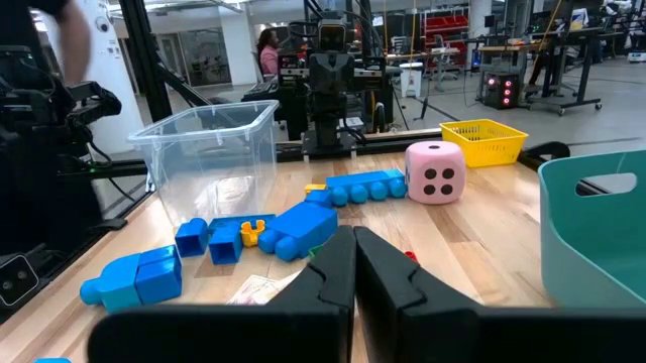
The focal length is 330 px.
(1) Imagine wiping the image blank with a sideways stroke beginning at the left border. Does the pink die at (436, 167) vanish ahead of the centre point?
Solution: no
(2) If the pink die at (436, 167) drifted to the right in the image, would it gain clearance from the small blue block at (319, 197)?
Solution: yes
